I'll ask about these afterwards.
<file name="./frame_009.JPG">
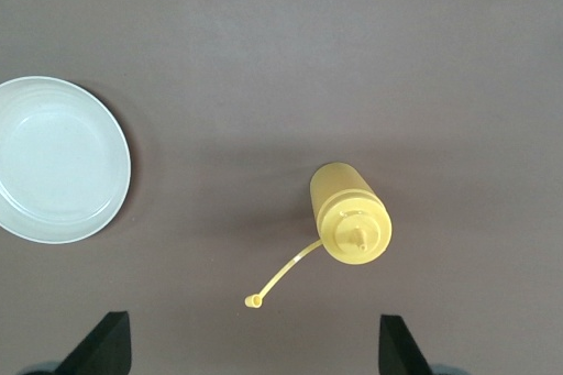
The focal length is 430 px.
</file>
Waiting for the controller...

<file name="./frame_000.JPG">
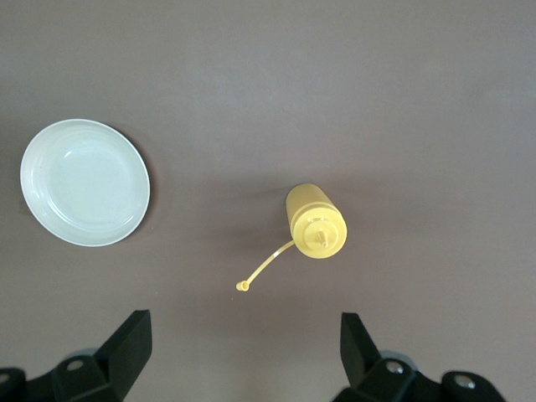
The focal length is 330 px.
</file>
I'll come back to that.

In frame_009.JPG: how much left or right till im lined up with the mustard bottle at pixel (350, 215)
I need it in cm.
6.6 centimeters right
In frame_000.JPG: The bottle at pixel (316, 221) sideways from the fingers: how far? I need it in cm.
6.3 centimeters right
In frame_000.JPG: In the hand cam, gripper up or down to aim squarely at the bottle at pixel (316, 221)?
up
